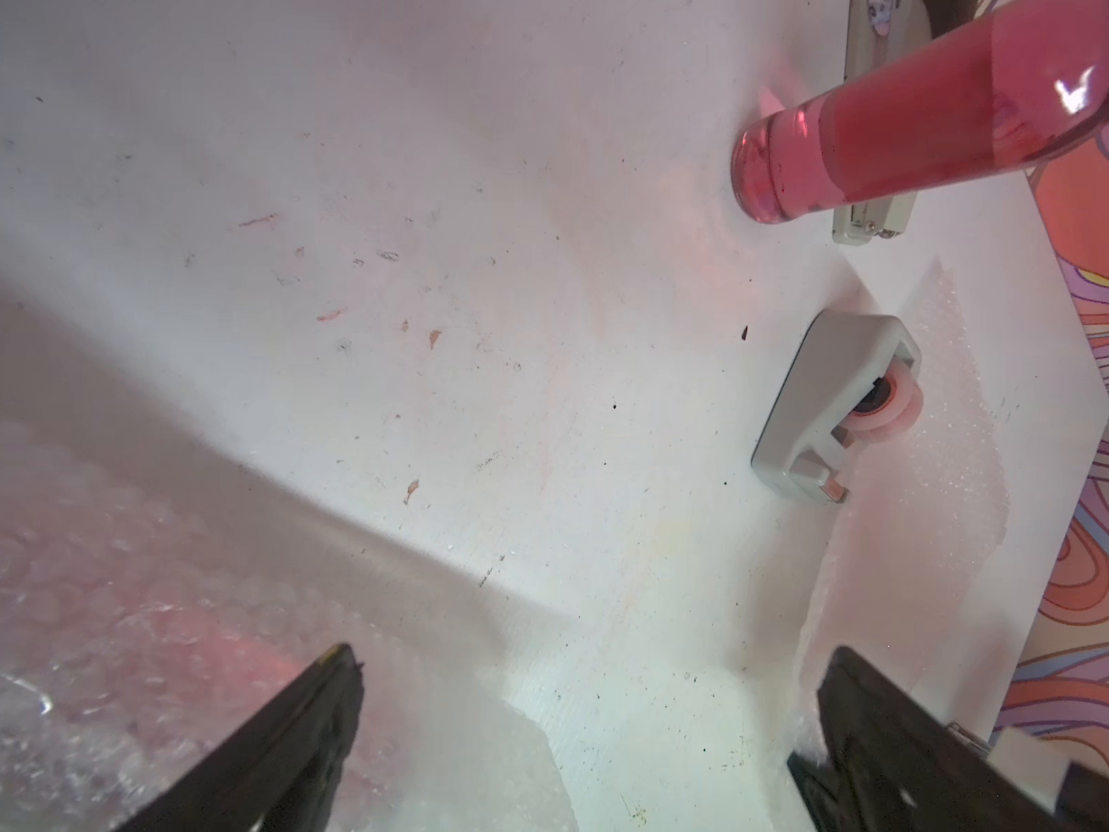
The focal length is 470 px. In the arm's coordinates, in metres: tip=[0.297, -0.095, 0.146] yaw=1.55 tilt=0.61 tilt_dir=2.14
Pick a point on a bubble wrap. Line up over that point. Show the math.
Bubble wrap: at (102, 643)
Going straight down, the gripper lands at: (435, 491)
Offset right in the image ≈ -0.097 m
Offset up in the image ≈ -0.011 m
Image right, in the arm's axes = (cos(yaw), sin(yaw)) = (cos(1.55), sin(1.55)) = (0.021, 1.000)
Image up, in the arm's axes = (-sin(yaw), cos(yaw)) = (-1.000, 0.021)
Move = offset right × image right + offset up × image up = -0.097 × (0.021, 1.000) + (-0.011) × (-1.000, 0.021) = (0.009, -0.097) m
Target = tip + move = (0.297, -0.095) + (0.009, -0.097) = (0.306, -0.192) m
Distance to move = √(0.009² + (-0.097)²) = 0.097 m
Already lined up (within 0.02 m)? 0.097 ≥ 0.02, so no
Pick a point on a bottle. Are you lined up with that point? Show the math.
Bottle: at (1017, 84)
Going straight down, the gripper lands at: (435, 491)
Offset right in the image ≈ 0.171 m
Offset up in the image ≈ 0.143 m
Image right, in the arm's axes = (cos(yaw), sin(yaw)) = (cos(1.55), sin(1.55)) = (0.021, 1.000)
Image up, in the arm's axes = (-sin(yaw), cos(yaw)) = (-1.000, 0.021)
Move = offset right × image right + offset up × image up = 0.171 × (0.021, 1.000) + 0.143 × (-1.000, 0.021) = (-0.139, 0.174) m
Target = tip + move = (0.297, -0.095) + (-0.139, 0.174) = (0.158, 0.079) m
Distance to move = √((-0.139)² + 0.174²) = 0.223 m
Lined up (within 0.02 m)? 0.223 ≥ 0.02, so no
